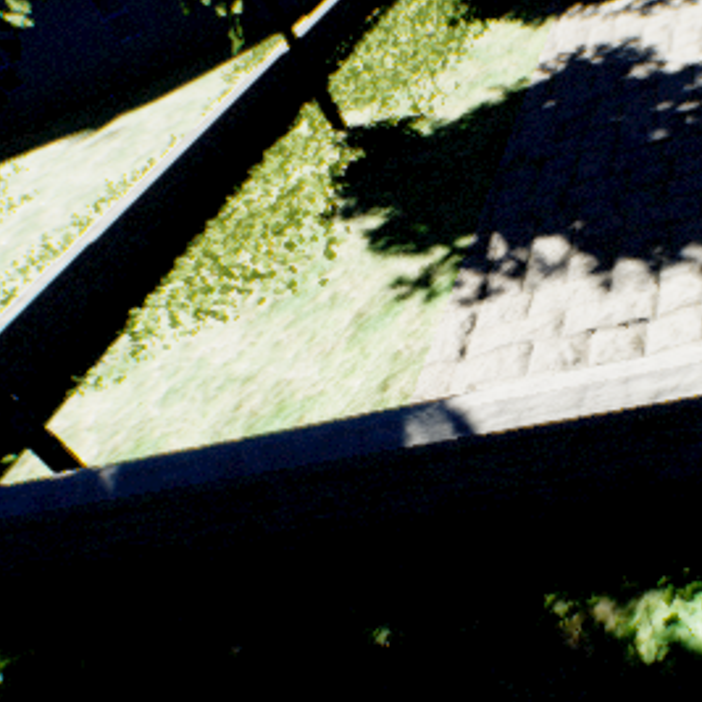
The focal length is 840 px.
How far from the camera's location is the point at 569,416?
401 centimetres

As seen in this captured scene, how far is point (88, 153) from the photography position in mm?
20558

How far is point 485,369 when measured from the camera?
6.07 meters

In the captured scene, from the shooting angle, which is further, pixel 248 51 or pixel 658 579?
pixel 248 51

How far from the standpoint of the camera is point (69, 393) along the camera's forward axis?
941 centimetres

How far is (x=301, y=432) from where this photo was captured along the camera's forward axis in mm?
4994

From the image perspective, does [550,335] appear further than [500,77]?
No

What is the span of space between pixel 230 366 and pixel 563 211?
341 centimetres

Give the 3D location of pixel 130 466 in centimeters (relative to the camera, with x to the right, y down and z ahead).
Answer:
(-134, 73, 569)

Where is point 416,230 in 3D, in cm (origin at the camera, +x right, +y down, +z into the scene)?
(72, -124, 860)

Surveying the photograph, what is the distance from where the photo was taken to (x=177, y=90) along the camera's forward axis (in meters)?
22.1

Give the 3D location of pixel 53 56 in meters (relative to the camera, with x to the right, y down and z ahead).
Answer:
(-8.90, -9.18, 28.18)

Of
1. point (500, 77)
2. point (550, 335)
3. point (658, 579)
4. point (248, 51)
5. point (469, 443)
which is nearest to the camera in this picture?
point (658, 579)

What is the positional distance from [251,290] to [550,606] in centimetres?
590

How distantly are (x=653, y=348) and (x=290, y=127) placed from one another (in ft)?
32.1

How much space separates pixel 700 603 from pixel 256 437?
2.73 m

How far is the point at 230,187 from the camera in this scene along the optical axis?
505 inches

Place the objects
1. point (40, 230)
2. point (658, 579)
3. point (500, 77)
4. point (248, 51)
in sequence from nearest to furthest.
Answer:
1. point (658, 579)
2. point (500, 77)
3. point (40, 230)
4. point (248, 51)

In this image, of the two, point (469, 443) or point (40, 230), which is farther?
point (40, 230)

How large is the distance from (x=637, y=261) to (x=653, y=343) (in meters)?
1.06

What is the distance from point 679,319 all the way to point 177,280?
6.83 m

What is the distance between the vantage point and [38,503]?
6.02m

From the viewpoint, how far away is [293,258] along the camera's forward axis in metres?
9.44
